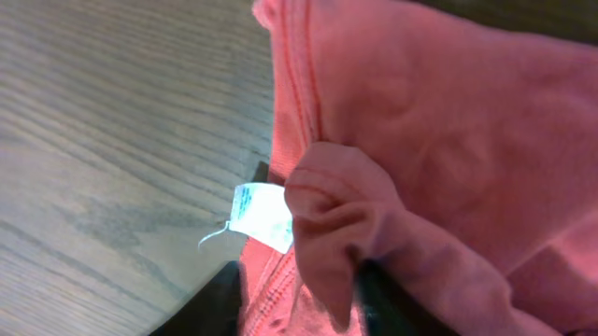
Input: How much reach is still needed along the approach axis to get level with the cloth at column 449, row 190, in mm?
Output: Approx. 19 mm.
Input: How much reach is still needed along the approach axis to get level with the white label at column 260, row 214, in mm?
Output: Approx. 39 mm.
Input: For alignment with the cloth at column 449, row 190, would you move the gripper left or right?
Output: From what I can see, right.
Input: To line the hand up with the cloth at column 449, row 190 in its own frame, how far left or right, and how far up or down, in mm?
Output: You'd move 51 mm right and 20 mm up.
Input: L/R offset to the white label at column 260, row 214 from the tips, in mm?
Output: I'd say 17 mm left.
